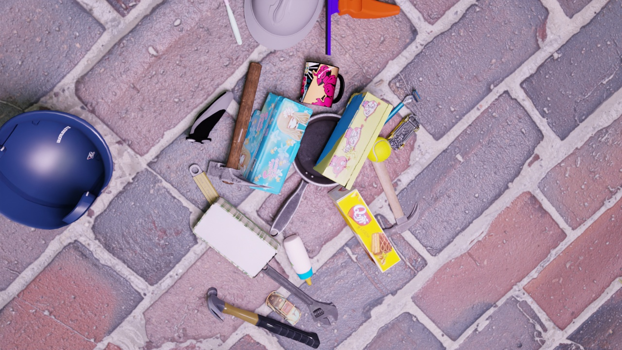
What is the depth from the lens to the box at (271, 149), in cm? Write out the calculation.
Edges: (288, 98), (254, 188)
Actual span across the line of sight ≈ 23.8 cm
Span in pixels = √((288 − 254)² + (188 − 98)²) = 96 px
Focal length ≈ 450 px
Depth = focal length × actual span ÷ span in pixels = 450 × 23.8 ÷ 96 = 111.6 cm
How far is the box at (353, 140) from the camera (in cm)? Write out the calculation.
Edges: (375, 96), (330, 179)
Actual span across the line of sight ≈ 22.6 cm
Span in pixels = √((375 − 330)² + (179 − 96)²) = 94 px
Depth = focal length × actual span ÷ span in pixels = 450 × 22.6 ÷ 94 = 108.2 cm
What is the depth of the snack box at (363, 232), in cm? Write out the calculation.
Edges: (338, 185), (390, 267)
Actual span across the line of sight ≈ 25.2 cm
Span in pixels = √((390 − 338)² + (267 − 185)²) = 97 px
Depth = focal length × actual span ÷ span in pixels = 450 × 25.2 ÷ 97 = 116.9 cm
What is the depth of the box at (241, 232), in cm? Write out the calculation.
Edges: (204, 212), (267, 263)
Actual span across the line of sight ≈ 20.3 cm
Span in pixels = √((267 − 204)² + (263 − 212)²) = 81 px
Depth = focal length × actual span ÷ span in pixels = 450 × 20.3 ÷ 81 = 112.8 cm
